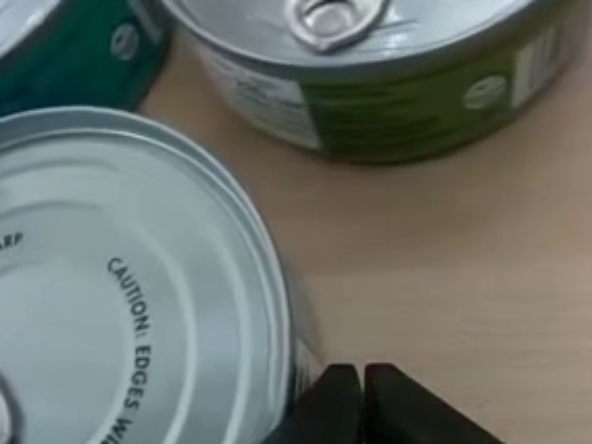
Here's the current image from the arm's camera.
Query: Is the round silver-lidded tin at pixel (34, 361) further away from the camera than the surface at (553, 205)? Answer yes or no.
Result: no
Query: What is the Euclidean distance between the surface at (276, 107) and the round silver-lidded tin at pixel (34, 361), in centimeters? Tell me briefly.
Result: Approximately 5.9 cm.
Query: Estimate how far the surface at (540, 17) lies from the surface at (55, 157) in the physical scene. Use centimeters. Tell me briefly.
Result: About 8.0 cm, straight-line.
Query: Tell me if the surface at (540, 17) is nearer to the camera than 16 cm. Answer yes or no.
Result: yes
Query: Find the distance between the surface at (553, 205) and the surface at (347, 326). Use centimeters. Answer in a sentence.
Result: My estimate is 4.3 cm.
Query: What depth would a depth sensor at the camera report for the surface at (42, 167), in centimeters? Answer in a sentence.
Result: The camera is 11.1 cm from the surface at (42, 167).
Query: Estimate how far from the lens the surface at (276, 107) is. Use centimeters. Tell me briefly.
Result: 12.2 cm or so.
